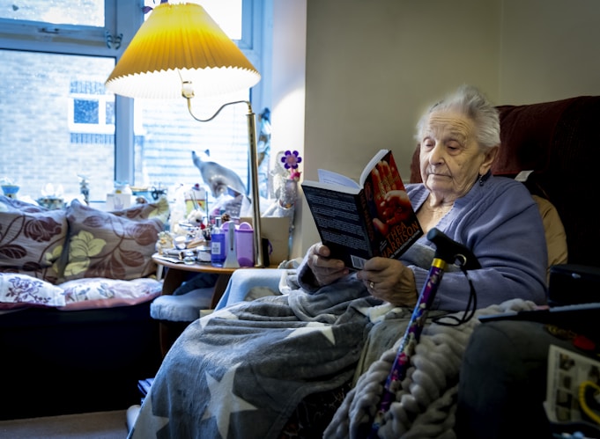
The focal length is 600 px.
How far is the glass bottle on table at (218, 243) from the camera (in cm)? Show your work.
Opposite edges: (218, 226), (218, 264)
Real size ≈ 14.7 cm
Size in the image = 264 − 226 = 38 px
Distance = focal length × real size / size in the image = 600 × 14.7 / 38 = 232.1 cm
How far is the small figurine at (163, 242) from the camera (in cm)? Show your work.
Opposite edges: (162, 231), (162, 253)
Real size ≈ 9.6 cm
Size in the image = 253 − 231 = 22 px
Distance = focal length × real size / size in the image = 600 × 9.6 / 22 = 261.8 cm
